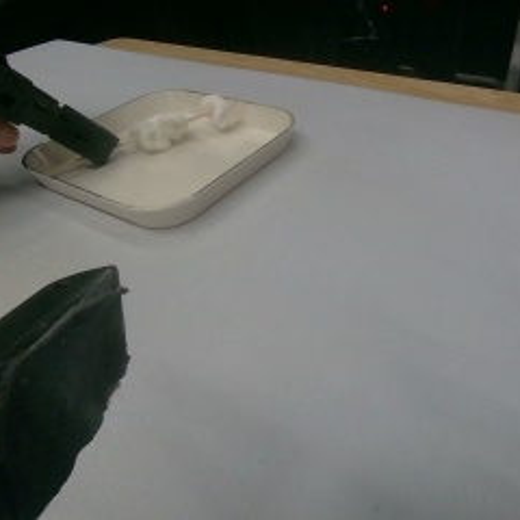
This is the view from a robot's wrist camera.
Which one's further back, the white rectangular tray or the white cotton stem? the white cotton stem
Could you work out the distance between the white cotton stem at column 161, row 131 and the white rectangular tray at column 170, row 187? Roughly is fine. 0.07 metres
